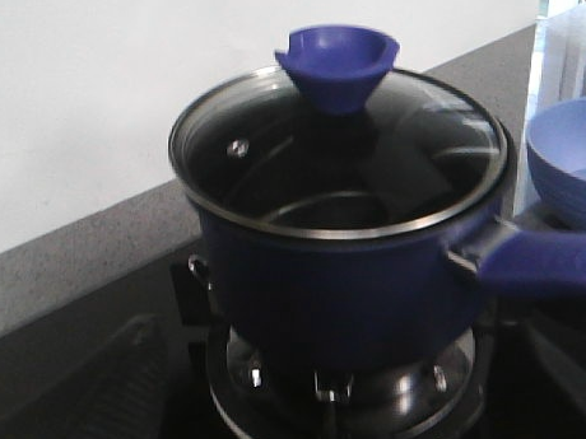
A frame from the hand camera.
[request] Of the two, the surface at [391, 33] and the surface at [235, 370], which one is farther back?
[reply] The surface at [391, 33]
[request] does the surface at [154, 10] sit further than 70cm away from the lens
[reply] No
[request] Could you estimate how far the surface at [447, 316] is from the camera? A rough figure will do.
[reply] Approximately 29cm
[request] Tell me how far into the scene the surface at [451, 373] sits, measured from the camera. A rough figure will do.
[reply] Approximately 34cm
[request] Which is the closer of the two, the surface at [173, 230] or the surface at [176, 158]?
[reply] The surface at [176, 158]
